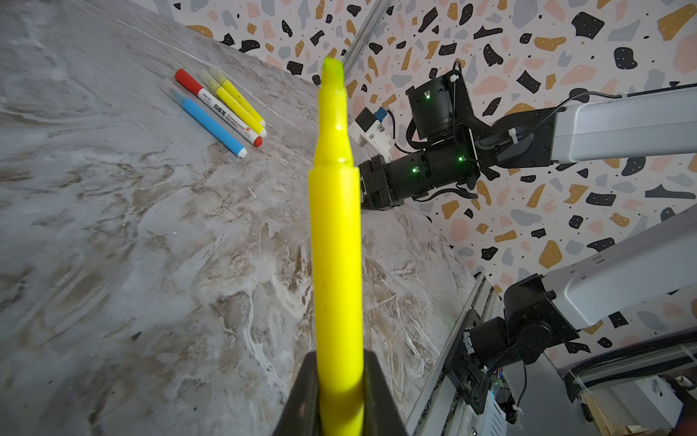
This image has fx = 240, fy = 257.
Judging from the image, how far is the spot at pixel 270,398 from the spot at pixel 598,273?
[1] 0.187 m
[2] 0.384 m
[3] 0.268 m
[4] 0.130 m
2
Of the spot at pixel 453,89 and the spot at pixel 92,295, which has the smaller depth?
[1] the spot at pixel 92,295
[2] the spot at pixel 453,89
1
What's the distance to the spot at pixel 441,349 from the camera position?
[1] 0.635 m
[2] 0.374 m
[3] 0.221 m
2
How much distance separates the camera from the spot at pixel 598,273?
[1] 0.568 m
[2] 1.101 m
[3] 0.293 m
3
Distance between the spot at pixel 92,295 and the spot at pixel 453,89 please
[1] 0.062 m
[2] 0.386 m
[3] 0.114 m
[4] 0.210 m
2
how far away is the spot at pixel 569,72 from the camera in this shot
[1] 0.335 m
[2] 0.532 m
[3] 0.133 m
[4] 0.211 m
2
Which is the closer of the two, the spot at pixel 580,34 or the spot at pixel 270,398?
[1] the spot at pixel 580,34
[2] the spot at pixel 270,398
2
